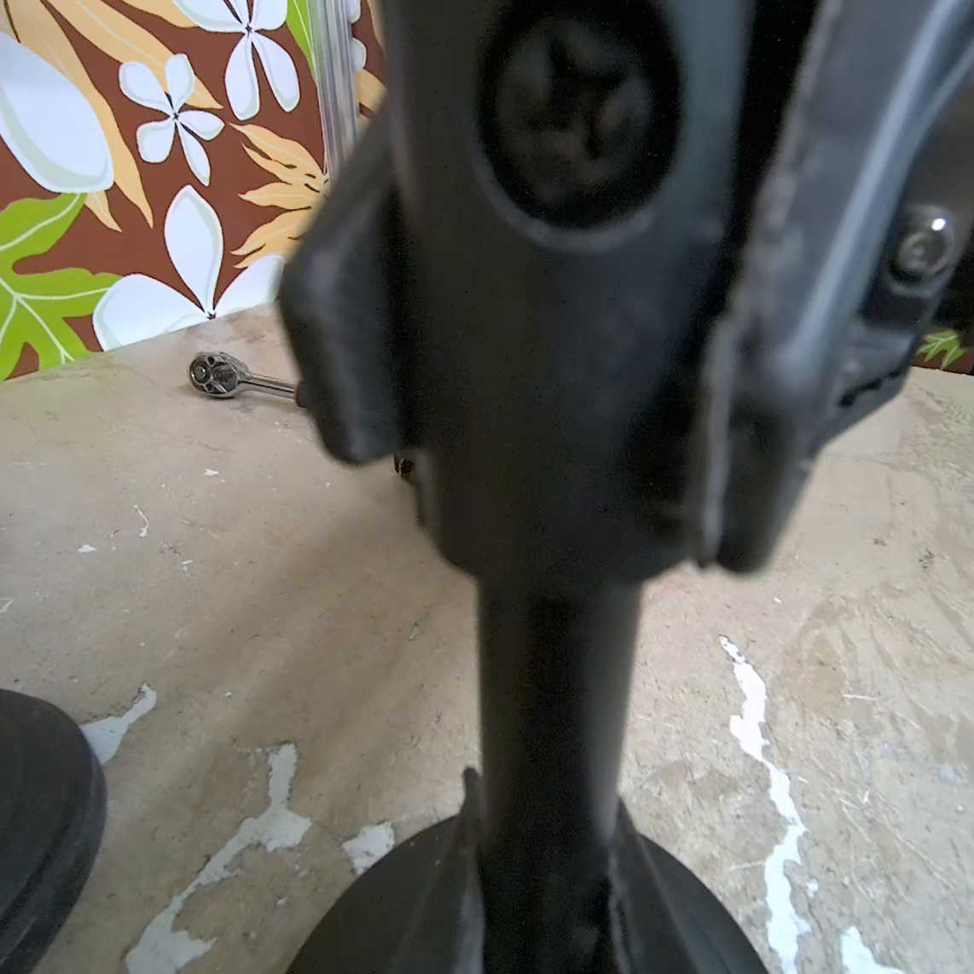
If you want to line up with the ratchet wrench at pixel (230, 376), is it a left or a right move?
Left
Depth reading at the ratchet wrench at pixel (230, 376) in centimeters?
Approximately 38.9 centimetres
